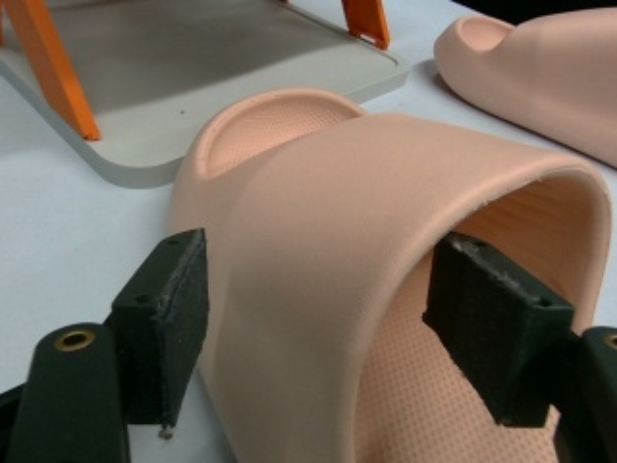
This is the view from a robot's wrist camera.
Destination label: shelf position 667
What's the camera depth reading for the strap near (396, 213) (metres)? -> 0.08 m
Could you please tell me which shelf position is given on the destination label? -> Shelf position 667
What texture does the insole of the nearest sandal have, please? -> It has a fine, dimpled texture.
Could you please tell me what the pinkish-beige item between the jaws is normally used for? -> It is normally worn on the foot as casual footwear.
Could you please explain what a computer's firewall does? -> It monitors network traffic and blocks connections that its rules do not allow.
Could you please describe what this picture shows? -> A close-up from a gripper shows its two dark jaws around the upper of a pinkish-beige slide sandal on a white surface, with a second sandal and a grey rack with orange supports behind.
